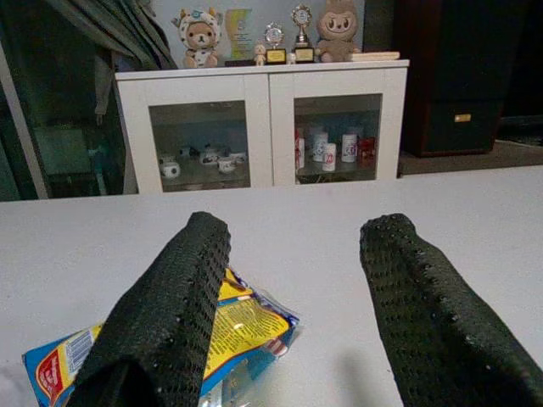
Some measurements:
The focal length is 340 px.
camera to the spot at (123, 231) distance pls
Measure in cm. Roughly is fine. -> 41cm
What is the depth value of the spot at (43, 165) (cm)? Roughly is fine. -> 125cm
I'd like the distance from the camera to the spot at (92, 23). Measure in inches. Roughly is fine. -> 40in
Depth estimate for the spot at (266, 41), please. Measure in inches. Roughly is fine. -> 42in
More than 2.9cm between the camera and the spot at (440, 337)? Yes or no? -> yes
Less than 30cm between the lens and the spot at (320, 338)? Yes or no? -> yes
